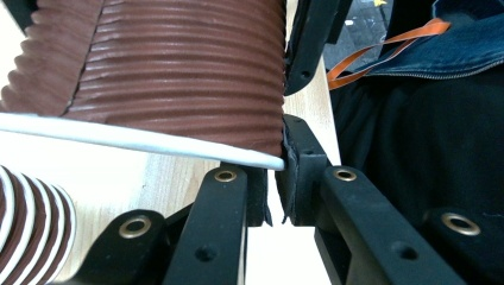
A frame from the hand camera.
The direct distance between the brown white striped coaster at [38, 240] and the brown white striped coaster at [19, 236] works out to 1.4 centimetres.
